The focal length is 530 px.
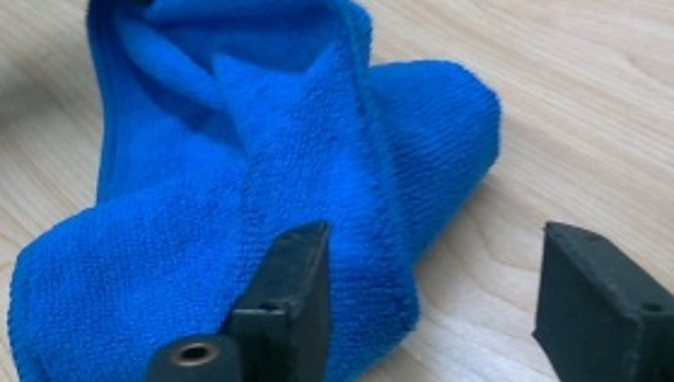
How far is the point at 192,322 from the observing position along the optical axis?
0.156m

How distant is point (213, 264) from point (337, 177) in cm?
4.9

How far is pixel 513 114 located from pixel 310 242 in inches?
5.37

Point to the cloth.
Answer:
[245,158]

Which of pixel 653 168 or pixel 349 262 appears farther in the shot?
pixel 653 168

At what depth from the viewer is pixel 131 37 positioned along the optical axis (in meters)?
0.251

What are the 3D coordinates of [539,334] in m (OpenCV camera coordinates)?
(0.039, 0.028, 0.097)

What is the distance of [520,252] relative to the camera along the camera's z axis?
161mm

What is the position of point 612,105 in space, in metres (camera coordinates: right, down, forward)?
(0.104, -0.033, 0.191)

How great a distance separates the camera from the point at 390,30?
0.856ft

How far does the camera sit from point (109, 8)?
10.22 inches

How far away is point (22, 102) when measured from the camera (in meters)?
0.302

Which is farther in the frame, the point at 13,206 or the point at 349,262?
the point at 13,206

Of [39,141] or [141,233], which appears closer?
[141,233]

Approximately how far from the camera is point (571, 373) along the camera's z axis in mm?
82

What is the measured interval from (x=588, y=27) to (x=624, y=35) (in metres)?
0.016

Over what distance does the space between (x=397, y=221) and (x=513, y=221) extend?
4.9 cm

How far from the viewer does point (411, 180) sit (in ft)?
0.511
